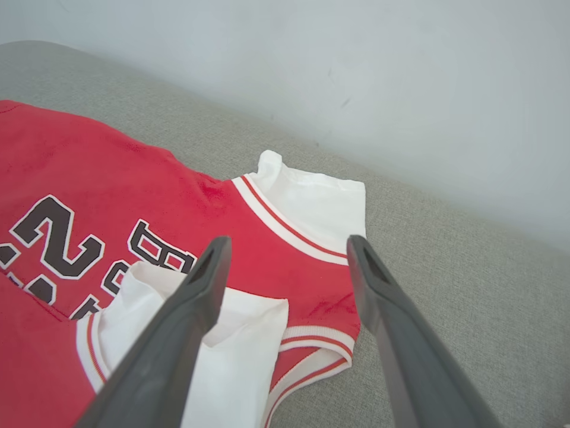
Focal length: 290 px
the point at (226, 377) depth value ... 17.2 centimeters.
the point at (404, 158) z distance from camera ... 43.6 centimeters.
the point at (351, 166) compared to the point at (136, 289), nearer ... The point at (136, 289).
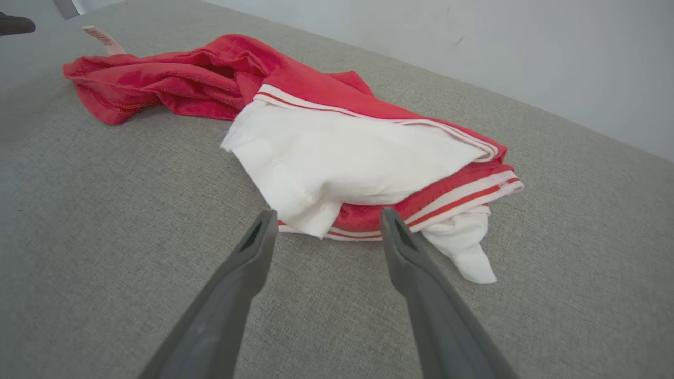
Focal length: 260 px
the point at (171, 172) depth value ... 18.6 centimeters.
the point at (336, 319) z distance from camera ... 14.1 centimeters.
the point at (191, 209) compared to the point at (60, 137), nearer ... The point at (191, 209).
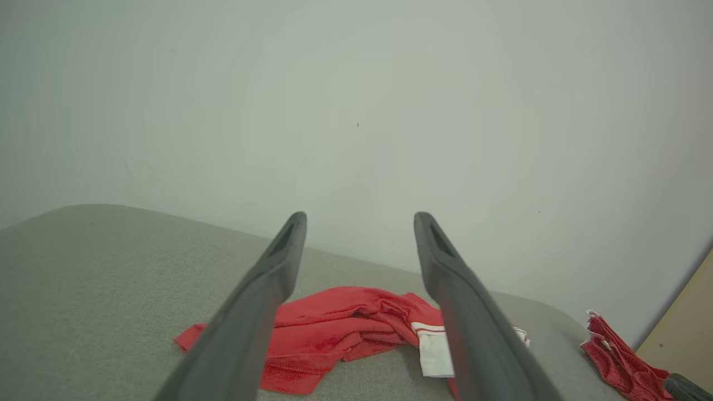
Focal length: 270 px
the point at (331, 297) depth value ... 31.8 centimeters.
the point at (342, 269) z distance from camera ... 45.9 centimeters.
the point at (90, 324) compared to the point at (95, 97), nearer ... The point at (90, 324).
